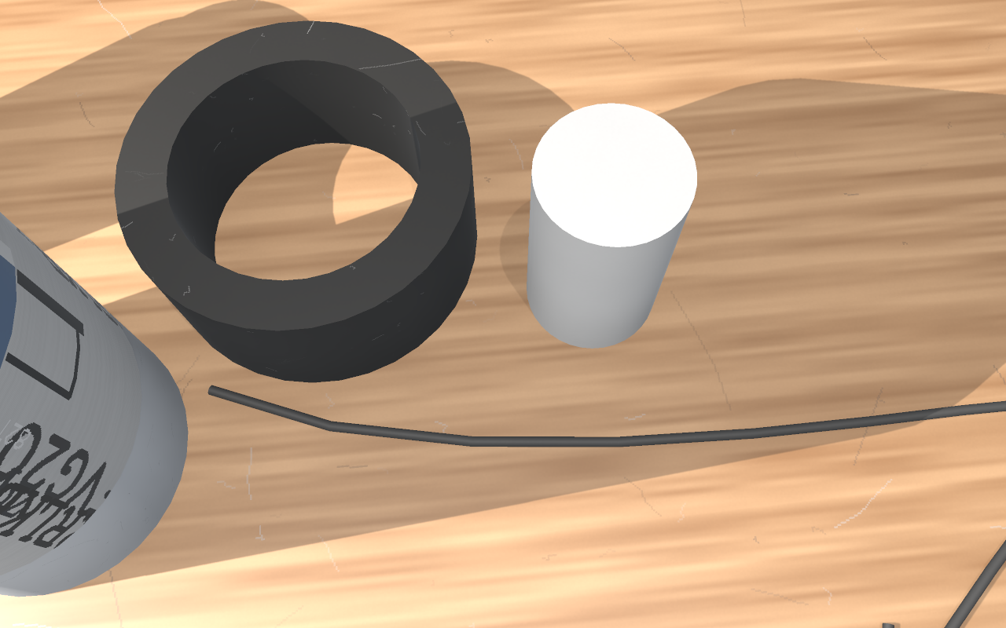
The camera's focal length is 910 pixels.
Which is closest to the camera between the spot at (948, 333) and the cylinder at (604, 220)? The cylinder at (604, 220).
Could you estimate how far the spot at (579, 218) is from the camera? 9.2 inches.
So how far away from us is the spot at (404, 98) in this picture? 11.1 inches.
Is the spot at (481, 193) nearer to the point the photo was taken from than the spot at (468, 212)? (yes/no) No.
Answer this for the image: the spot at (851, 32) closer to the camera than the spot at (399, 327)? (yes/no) No.
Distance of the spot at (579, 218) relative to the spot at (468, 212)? 2.1 inches.
